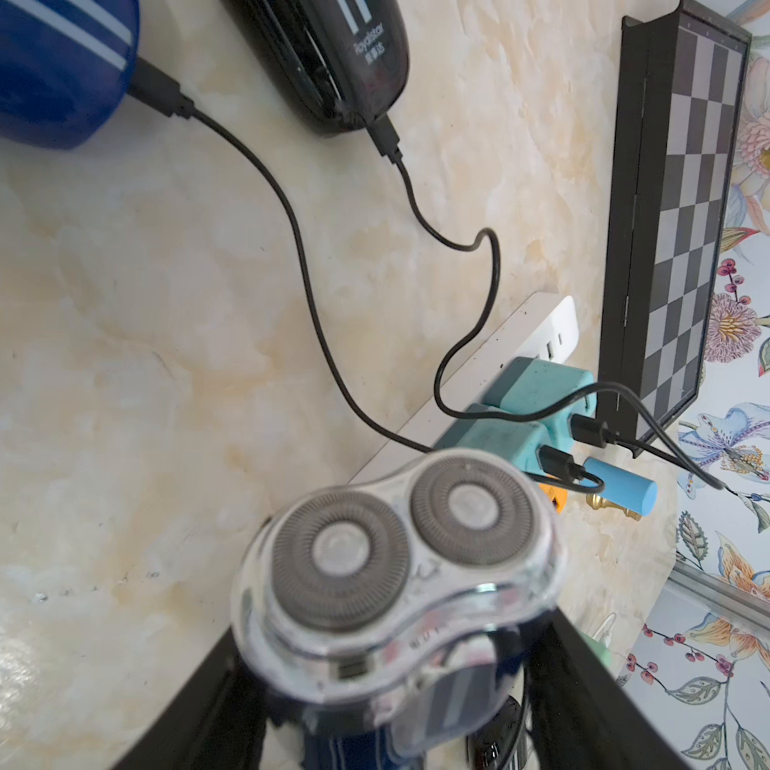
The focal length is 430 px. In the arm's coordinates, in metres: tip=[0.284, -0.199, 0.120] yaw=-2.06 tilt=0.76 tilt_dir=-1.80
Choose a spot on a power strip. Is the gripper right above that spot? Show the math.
Power strip: at (538, 332)
Where the gripper would land: (220, 450)
Error right in the picture ≈ 0.184 m
Error up in the picture ≈ 0.023 m
Picture right, in the arm's axes = (cos(yaw), sin(yaw)) = (cos(-2.06), sin(-2.06)) = (-0.470, -0.883)
Picture up, in the arm's axes = (-sin(yaw), cos(yaw)) = (0.883, -0.470)
Move = error right × picture right + error up × picture up = 0.184 × (-0.470, -0.883) + 0.023 × (0.883, -0.470) = (-0.066, -0.173) m
New position = tip + move = (0.284, -0.199) + (-0.066, -0.173) = (0.218, -0.372) m
Length of the move = √((-0.066)² + (-0.173)²) = 0.185 m
Lined up (within 0.02 m)? 0.185 ≥ 0.02, so no
